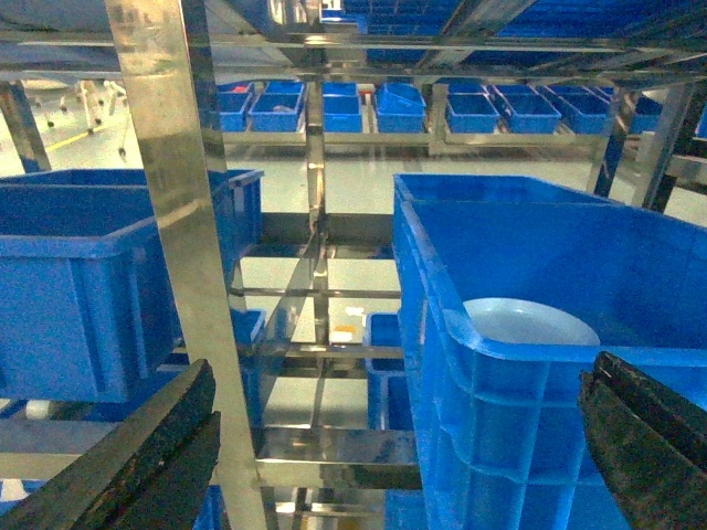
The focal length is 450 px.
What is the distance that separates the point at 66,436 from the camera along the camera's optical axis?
0.418 meters

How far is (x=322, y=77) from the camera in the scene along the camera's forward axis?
0.822m

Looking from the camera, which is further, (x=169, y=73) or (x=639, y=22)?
(x=639, y=22)

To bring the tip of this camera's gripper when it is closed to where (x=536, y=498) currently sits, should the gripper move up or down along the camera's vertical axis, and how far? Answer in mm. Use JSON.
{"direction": "down", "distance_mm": 103}

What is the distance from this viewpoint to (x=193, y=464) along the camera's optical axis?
91 mm

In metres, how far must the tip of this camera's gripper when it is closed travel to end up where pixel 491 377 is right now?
0.140

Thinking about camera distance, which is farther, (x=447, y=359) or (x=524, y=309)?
(x=524, y=309)

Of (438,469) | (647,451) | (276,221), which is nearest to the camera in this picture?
(647,451)

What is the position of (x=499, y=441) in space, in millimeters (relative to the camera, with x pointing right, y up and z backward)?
(72, -88, -238)

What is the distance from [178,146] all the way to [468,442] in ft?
0.763

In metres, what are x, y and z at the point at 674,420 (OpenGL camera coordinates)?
(0.055, -0.026, -0.080)

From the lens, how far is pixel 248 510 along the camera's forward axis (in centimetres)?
42.9

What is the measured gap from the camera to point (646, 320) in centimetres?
57.7

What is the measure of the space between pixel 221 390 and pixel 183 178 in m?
0.170

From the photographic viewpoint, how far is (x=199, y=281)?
29.7 centimetres

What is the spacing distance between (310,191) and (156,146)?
0.788 meters

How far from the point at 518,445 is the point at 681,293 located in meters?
0.409

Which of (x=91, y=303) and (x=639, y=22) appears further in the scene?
(x=639, y=22)

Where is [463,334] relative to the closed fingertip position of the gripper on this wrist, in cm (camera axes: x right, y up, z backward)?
(4.2, -0.7, -13.2)

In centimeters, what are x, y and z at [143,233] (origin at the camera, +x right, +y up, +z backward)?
(-21.7, 4.3, -43.5)

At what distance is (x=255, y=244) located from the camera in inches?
41.95

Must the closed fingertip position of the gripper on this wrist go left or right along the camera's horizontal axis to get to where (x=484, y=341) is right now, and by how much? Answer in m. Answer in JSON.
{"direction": "right", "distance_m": 0.051}

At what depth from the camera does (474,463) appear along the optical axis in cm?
24.6

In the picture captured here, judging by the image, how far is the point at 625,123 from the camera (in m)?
0.939

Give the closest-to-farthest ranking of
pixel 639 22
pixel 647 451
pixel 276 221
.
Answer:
pixel 647 451, pixel 639 22, pixel 276 221

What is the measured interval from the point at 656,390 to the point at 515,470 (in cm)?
17.9
